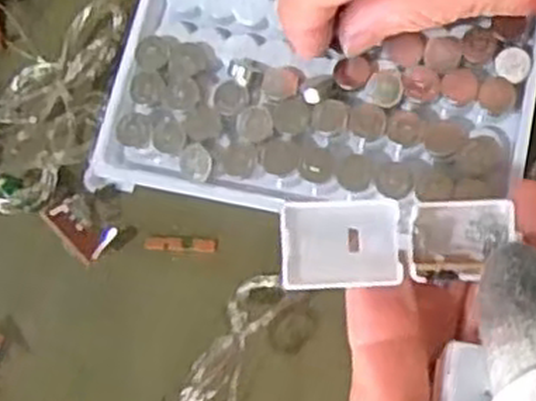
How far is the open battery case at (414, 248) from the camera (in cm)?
20.1
